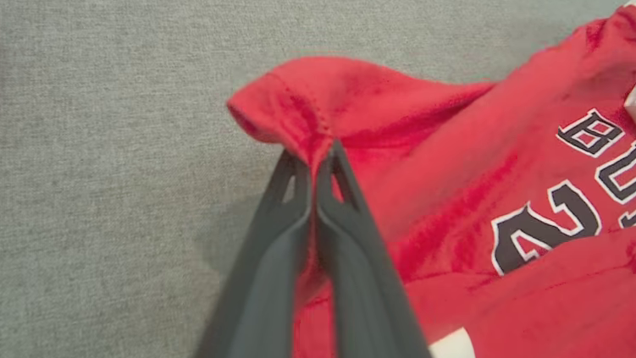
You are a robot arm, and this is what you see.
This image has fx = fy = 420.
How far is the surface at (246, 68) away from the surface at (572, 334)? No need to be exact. Roughly 203 millimetres.
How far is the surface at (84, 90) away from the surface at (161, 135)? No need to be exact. Roughly 41 millimetres.
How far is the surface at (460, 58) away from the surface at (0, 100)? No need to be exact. Roughly 254 millimetres.
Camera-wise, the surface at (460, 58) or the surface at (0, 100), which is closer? It's the surface at (0, 100).
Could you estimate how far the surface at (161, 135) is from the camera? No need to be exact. That's 178 millimetres.
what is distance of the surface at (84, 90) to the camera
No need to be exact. It's 175 millimetres away.
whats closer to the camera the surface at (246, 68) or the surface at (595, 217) The surface at (246, 68) is in front.
